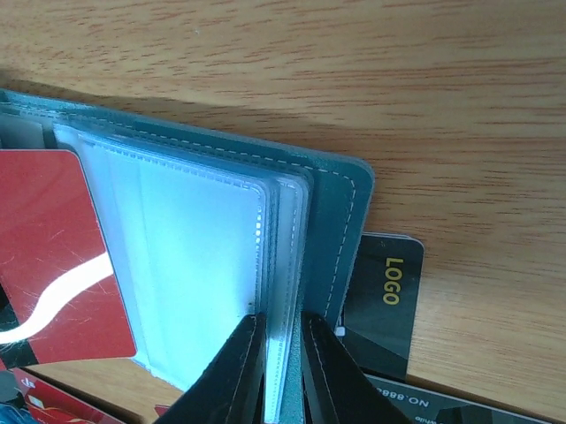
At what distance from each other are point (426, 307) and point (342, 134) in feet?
0.167

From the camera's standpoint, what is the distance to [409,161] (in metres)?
0.074

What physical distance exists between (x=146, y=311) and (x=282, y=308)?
5.3 centimetres

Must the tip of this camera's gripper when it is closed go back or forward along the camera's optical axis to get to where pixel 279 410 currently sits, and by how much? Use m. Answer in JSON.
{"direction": "forward", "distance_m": 0.019}

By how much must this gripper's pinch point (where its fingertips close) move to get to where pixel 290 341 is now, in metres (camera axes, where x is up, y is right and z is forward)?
(-0.004, 0.002, 0.003)

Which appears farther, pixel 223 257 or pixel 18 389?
pixel 18 389

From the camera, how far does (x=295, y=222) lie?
79 mm

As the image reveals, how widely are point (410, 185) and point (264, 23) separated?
0.149ft

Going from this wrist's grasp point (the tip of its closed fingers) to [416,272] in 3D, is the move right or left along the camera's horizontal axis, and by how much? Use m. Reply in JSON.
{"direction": "right", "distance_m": 0.033}

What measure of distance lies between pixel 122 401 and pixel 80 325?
0.077 m

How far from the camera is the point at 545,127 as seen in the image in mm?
63

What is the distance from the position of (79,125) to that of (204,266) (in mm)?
49

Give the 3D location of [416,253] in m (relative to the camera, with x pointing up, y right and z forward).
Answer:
(-0.010, 0.032, 0.083)

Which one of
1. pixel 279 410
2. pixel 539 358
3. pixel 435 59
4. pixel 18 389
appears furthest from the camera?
pixel 18 389

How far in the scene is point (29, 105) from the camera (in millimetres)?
94

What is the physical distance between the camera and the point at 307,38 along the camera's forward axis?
0.068 meters

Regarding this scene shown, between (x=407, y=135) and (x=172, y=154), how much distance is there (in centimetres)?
5.3

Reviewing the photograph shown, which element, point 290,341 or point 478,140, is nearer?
point 478,140

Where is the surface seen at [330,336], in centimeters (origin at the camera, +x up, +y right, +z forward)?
(-2.8, 1.1, 7.7)

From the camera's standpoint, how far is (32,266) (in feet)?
0.359

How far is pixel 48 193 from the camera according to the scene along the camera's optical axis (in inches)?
3.84

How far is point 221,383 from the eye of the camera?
59 millimetres

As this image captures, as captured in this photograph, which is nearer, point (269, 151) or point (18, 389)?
point (269, 151)

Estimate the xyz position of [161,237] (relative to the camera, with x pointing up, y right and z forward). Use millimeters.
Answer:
(-8, -33, 96)

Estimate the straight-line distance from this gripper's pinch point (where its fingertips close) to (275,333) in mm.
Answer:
3

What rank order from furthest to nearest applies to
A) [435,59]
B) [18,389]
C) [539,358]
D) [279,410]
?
[18,389] > [279,410] > [539,358] > [435,59]

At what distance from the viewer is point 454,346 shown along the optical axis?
9.3 centimetres
